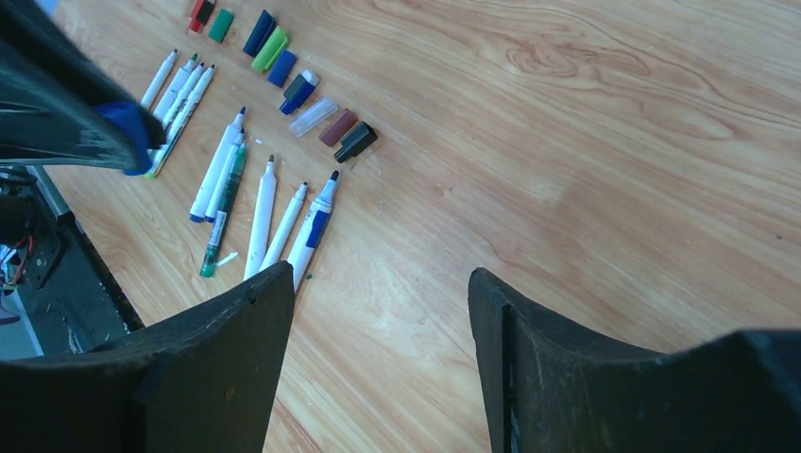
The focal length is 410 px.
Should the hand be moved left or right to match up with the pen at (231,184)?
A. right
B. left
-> B
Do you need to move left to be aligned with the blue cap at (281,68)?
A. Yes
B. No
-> A
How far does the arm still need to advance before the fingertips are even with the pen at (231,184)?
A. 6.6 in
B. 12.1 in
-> A
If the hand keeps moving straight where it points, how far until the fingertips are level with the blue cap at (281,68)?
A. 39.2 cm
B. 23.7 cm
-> B
